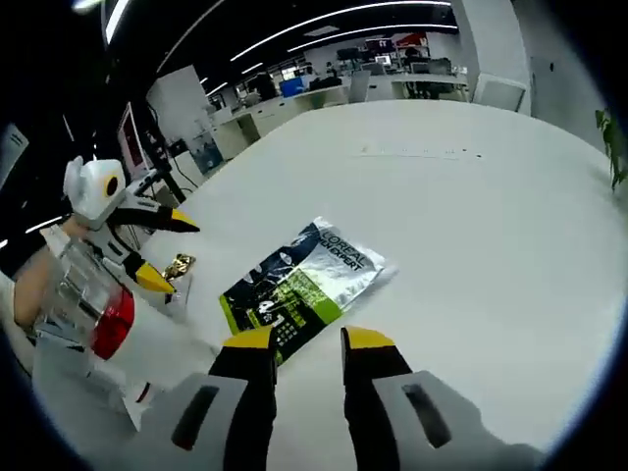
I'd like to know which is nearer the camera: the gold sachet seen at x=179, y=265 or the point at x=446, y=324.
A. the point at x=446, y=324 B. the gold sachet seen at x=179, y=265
A
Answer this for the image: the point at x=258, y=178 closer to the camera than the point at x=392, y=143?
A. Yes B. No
B
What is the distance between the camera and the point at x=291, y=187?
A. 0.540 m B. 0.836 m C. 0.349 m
C
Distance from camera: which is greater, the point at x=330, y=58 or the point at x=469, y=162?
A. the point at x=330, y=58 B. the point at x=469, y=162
A
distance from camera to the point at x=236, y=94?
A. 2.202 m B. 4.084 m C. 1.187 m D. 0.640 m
B
